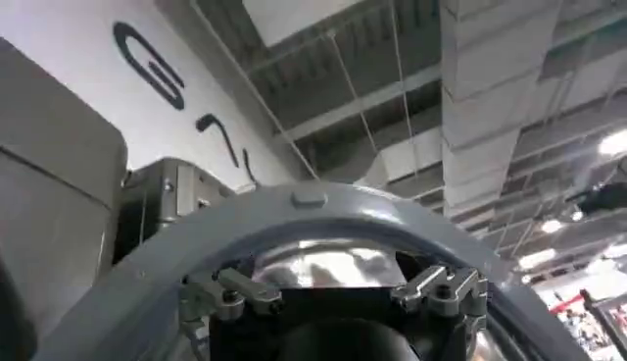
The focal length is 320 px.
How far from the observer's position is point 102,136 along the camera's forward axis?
0.449m
